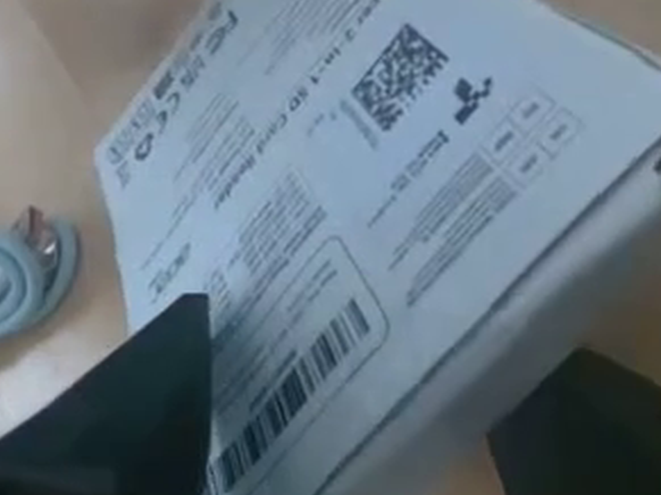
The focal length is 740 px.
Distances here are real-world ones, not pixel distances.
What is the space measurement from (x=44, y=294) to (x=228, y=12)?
88mm

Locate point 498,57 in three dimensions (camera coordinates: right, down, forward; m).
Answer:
(0.021, -0.023, 0.090)

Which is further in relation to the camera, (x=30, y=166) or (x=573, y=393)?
(x=30, y=166)

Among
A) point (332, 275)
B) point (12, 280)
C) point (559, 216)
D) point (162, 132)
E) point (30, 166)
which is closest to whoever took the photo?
point (559, 216)

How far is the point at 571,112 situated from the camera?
78 mm

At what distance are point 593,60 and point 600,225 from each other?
0.020 meters

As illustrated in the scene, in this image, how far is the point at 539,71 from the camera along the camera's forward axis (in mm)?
84

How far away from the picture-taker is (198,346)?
8.6 cm

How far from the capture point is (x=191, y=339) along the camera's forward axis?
0.085m

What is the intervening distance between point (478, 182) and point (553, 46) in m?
0.018

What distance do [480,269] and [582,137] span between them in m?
0.017

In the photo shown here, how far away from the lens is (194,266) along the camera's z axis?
0.392 ft

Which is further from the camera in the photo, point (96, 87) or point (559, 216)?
point (96, 87)

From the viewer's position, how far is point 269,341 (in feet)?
0.324

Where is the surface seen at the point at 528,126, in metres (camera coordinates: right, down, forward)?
(0.022, -0.014, 0.082)

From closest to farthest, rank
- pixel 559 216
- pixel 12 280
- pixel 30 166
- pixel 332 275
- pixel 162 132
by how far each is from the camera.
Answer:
pixel 559 216
pixel 332 275
pixel 162 132
pixel 12 280
pixel 30 166

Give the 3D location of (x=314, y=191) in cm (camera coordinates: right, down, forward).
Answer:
(-0.2, -0.8, 10.6)

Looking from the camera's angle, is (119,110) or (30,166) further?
(30,166)

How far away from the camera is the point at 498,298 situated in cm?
7.6

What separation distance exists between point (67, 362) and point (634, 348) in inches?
5.36

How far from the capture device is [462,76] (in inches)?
3.68

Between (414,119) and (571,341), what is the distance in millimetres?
35

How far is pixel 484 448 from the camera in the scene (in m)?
0.116
